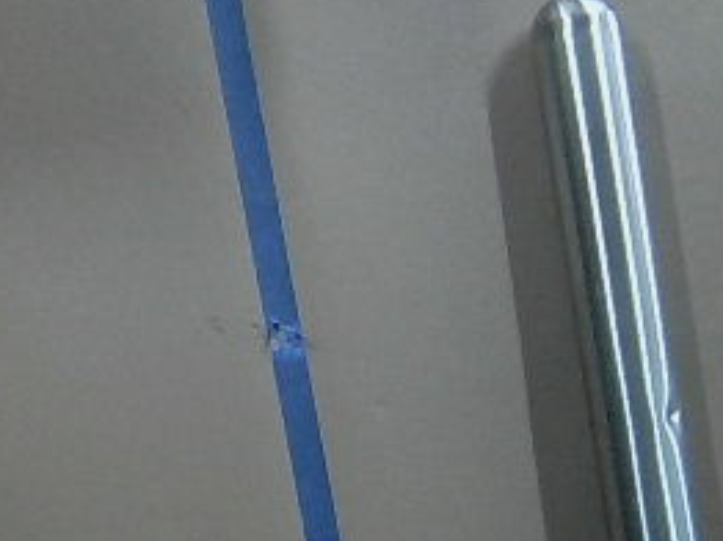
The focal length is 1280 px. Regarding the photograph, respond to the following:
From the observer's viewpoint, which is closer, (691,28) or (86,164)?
(86,164)

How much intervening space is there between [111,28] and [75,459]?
0.403ft

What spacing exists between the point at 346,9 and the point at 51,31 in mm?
84

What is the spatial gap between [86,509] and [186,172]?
101 mm

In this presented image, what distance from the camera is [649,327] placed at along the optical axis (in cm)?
36.4

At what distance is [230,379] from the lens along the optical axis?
366 mm

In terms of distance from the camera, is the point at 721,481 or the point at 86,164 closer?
the point at 86,164

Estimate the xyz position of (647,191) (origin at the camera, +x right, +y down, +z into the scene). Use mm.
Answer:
(80, -22, 383)

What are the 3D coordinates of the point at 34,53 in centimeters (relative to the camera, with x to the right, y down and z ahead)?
(-9.2, -6.2, 36.0)

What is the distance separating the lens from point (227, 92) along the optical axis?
0.367 metres

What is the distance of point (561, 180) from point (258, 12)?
0.097 metres

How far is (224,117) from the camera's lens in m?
0.367

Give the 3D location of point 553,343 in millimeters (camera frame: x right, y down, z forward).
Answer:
(54, 21, 379)

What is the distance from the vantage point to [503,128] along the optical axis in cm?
37.8

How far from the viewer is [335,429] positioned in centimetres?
36.9

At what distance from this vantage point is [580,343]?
372 millimetres

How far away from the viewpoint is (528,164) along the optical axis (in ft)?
1.242

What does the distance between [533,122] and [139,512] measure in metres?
0.158

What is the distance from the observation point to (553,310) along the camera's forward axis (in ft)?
1.243

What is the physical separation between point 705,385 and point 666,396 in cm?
2.7
